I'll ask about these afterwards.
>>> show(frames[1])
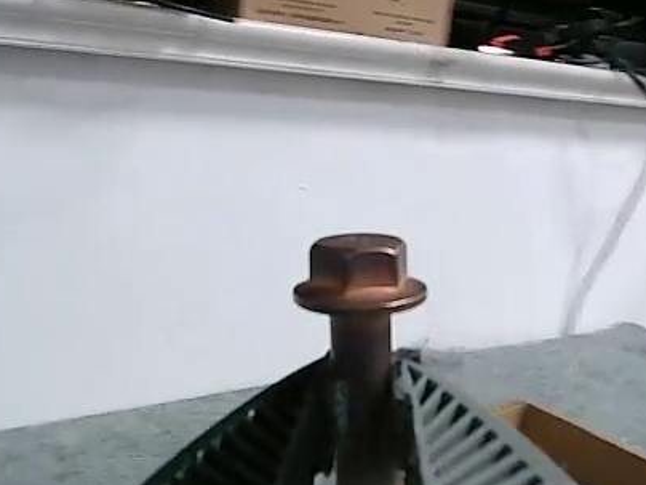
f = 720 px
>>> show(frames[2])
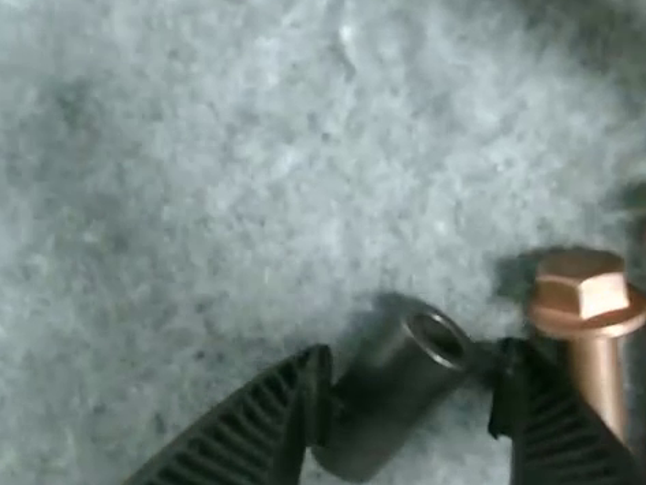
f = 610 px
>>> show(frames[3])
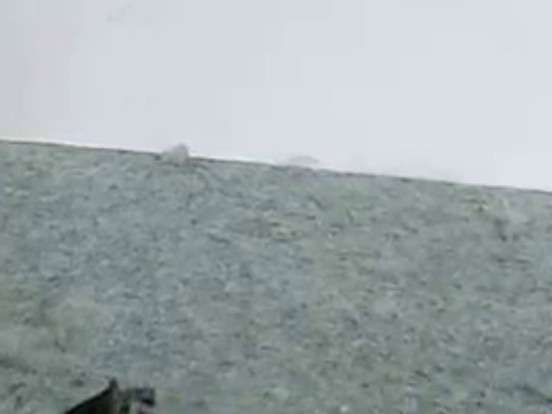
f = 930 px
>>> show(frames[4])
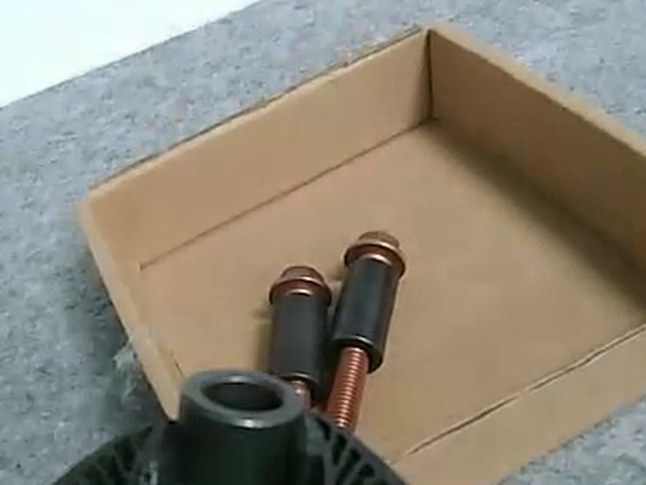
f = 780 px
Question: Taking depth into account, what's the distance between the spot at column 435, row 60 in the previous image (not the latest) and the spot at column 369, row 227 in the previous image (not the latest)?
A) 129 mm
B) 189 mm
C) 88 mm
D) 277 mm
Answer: C

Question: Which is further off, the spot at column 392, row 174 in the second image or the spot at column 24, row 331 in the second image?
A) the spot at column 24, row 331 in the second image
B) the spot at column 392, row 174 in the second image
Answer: A

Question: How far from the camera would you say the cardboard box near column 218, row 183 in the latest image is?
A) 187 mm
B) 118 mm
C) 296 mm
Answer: C

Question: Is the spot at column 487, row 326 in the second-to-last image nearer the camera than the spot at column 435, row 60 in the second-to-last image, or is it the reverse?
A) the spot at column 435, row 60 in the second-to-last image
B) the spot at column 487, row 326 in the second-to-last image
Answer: B

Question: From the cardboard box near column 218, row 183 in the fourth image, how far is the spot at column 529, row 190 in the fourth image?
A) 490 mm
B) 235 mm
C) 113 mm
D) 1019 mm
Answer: C

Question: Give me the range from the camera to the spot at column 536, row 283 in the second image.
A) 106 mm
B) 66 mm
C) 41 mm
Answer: A

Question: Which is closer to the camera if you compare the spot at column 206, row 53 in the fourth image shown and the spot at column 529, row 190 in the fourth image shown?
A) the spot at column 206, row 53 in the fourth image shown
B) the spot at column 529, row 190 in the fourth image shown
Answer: B

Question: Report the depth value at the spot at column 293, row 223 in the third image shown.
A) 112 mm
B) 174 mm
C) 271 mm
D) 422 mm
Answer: D

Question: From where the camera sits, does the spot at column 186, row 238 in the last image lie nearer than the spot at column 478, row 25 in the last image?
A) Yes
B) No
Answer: A

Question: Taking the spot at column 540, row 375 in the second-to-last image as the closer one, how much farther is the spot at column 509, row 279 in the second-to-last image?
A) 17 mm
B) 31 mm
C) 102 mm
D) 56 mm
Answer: D

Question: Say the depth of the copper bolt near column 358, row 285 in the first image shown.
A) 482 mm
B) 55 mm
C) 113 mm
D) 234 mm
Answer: C

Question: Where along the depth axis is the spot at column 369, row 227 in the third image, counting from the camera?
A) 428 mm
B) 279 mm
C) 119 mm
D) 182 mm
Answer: A

